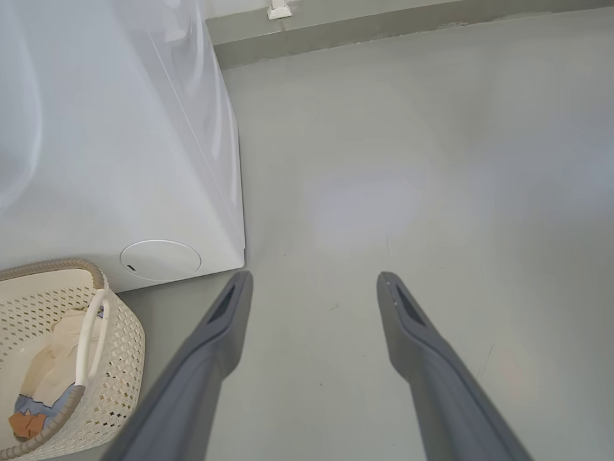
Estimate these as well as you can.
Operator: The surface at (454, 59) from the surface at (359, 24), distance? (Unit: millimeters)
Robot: 290 millimeters
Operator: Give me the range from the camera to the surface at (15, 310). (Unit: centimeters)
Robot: 43.5 centimeters
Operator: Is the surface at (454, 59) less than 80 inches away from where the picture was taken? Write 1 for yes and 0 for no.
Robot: 1
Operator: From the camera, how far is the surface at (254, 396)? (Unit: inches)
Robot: 15.7 inches
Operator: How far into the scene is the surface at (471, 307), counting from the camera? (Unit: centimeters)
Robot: 43.3 centimeters
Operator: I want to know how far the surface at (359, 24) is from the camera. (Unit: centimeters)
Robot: 91.3 centimeters
